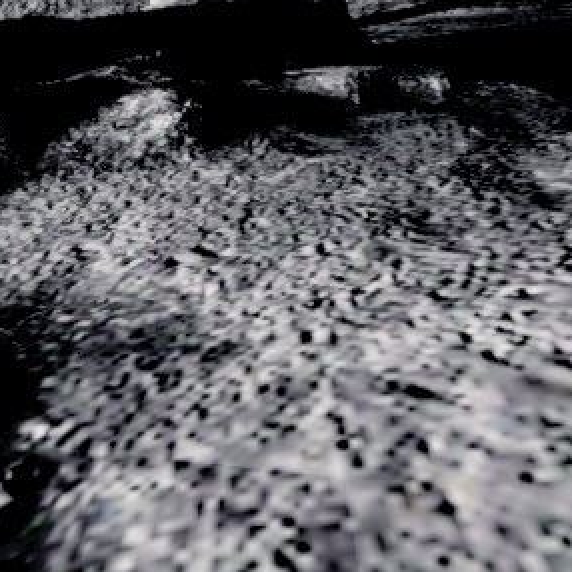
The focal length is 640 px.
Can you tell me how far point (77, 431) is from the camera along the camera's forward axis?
1225 millimetres

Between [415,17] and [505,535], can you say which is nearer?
[505,535]

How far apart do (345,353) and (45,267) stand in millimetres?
1111

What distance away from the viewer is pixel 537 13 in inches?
577

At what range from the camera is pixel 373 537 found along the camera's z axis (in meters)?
0.92

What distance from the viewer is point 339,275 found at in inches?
62.7

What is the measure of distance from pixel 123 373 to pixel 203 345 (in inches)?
7.1

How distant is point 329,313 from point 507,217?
2.06 ft

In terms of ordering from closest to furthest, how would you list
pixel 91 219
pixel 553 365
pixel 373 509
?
1. pixel 373 509
2. pixel 553 365
3. pixel 91 219

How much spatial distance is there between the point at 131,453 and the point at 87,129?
7.59 ft

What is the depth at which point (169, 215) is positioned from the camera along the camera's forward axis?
2147 millimetres

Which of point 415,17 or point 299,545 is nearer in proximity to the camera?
point 299,545

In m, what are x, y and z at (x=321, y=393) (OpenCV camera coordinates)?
(0.06, 0.19, 1.20)

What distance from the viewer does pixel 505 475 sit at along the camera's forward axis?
0.97 m

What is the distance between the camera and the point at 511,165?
6.94 feet

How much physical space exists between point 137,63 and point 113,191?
2702 mm

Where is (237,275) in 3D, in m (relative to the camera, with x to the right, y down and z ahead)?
(-0.13, -0.04, 1.69)

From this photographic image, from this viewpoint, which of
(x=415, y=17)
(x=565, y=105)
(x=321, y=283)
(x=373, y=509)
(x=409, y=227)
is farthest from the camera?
(x=415, y=17)

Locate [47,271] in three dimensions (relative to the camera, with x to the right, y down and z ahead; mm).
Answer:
(-741, -54, 1939)

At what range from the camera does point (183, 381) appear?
4.34 feet

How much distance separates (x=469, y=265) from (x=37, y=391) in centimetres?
100

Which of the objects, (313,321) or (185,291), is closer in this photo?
(313,321)

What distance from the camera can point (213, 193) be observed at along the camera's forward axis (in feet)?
7.45
